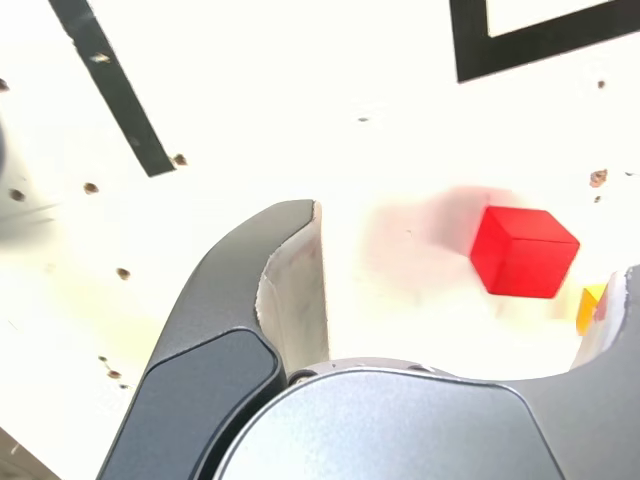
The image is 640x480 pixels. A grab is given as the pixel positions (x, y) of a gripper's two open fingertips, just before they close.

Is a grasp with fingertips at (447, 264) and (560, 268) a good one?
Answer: Yes

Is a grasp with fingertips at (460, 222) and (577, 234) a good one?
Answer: Yes

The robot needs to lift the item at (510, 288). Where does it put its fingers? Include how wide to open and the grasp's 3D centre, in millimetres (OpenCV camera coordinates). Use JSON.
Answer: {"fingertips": [[463, 292], [543, 178]], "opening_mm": 90, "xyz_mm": [116, 0, 246]}

